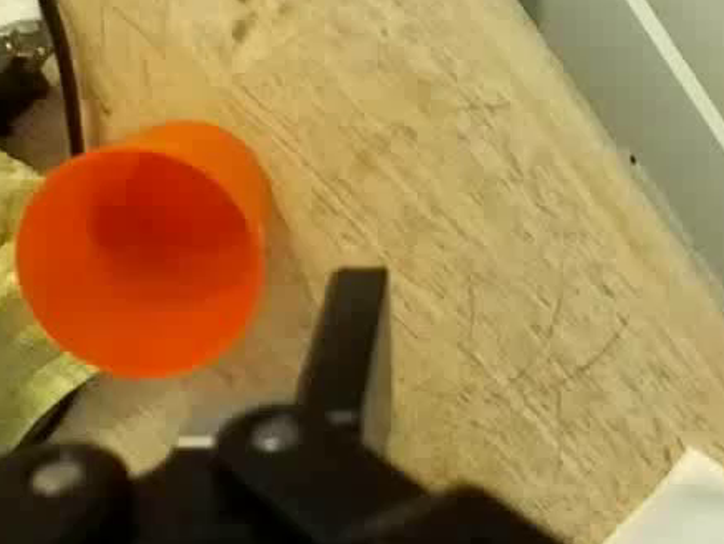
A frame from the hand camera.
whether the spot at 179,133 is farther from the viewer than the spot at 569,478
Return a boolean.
False
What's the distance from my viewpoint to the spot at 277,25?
17.4 inches
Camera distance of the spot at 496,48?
17.4 inches
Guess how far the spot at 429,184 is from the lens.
18.2 inches
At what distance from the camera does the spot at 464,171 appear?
18.0 inches
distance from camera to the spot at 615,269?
18.5 inches
